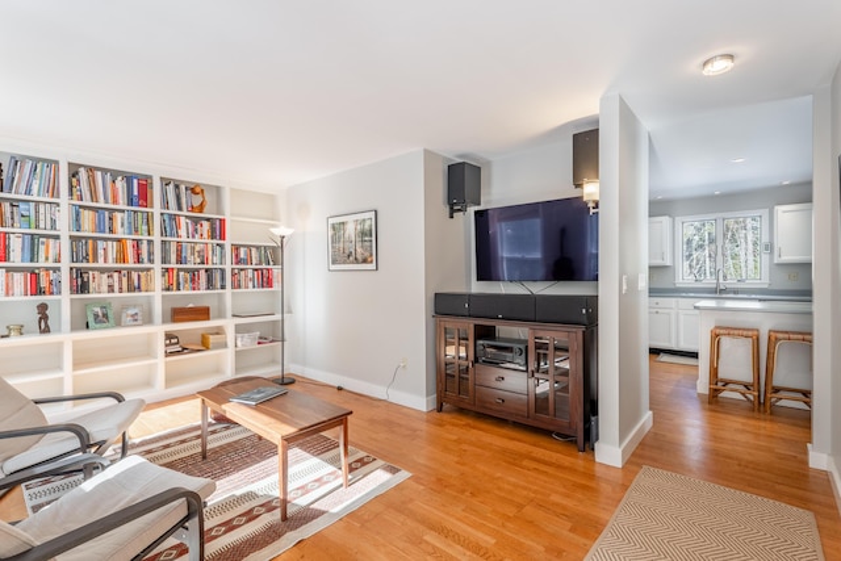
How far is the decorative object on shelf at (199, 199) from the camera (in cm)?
448.0
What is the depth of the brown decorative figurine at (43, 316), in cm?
353.7
